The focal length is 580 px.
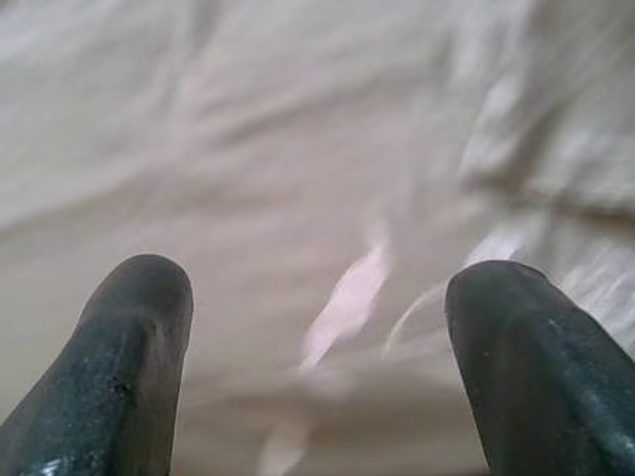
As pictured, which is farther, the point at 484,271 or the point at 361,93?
the point at 361,93

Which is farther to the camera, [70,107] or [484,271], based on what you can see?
[70,107]

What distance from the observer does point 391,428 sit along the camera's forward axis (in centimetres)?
25.3

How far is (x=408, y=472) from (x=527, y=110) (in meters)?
0.170

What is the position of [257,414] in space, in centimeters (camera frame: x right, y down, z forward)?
(-2.7, 7.9, 25.2)

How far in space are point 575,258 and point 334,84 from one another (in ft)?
0.424

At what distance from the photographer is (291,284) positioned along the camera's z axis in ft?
0.832

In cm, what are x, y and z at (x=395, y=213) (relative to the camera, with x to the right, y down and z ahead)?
(3.4, -1.1, 25.5)

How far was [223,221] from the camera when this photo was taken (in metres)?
0.259

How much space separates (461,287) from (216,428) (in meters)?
0.182

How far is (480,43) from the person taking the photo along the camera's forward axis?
262 millimetres

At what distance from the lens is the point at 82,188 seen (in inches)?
10.38

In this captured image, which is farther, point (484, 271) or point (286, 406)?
point (286, 406)

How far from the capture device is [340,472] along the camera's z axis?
259mm

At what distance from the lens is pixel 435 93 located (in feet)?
0.853

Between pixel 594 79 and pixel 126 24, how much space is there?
0.213m

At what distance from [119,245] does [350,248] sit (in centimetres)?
10.6

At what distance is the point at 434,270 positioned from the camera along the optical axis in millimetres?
251

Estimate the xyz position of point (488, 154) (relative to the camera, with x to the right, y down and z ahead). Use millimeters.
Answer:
(74, -36, 255)

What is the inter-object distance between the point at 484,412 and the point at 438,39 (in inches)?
8.25

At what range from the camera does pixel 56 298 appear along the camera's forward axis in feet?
0.846
